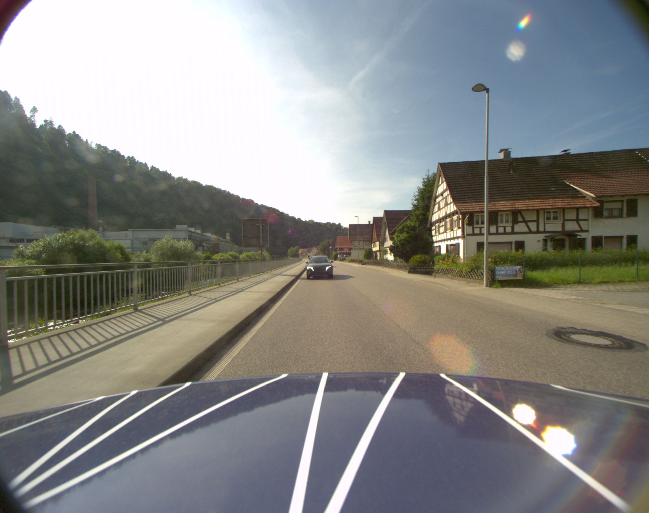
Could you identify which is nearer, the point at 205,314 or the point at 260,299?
the point at 205,314

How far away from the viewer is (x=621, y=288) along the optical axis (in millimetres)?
8433

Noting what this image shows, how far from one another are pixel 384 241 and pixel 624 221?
103 feet

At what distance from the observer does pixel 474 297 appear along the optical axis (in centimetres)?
830

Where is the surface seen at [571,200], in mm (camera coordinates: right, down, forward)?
(18743, -4478, 17374)

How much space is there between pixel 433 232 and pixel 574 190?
11.3 m

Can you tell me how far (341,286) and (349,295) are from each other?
2965 mm

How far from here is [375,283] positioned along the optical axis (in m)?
13.3

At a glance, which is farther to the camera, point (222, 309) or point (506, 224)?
point (506, 224)

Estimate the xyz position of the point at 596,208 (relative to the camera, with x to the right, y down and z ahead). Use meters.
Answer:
(19.30, -3.58, 16.22)

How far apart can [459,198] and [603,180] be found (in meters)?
11.1

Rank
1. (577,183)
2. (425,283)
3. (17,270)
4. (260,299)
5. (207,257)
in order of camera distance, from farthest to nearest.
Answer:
(207,257)
(17,270)
(577,183)
(425,283)
(260,299)

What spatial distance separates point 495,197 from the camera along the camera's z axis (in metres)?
18.6

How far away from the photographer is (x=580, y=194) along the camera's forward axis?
17.5 metres

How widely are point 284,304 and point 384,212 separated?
124 feet

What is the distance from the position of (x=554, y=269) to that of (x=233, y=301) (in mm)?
16699

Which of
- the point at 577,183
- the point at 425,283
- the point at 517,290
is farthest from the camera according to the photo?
the point at 577,183

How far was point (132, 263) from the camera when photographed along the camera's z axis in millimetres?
41921

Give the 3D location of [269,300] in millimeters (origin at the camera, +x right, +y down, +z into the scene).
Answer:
(-2010, 1481, 8112)

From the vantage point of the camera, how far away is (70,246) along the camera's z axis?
1266 inches

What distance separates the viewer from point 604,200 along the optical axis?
54.5ft

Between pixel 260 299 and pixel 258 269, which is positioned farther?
pixel 258 269

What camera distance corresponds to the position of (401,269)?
19.6m
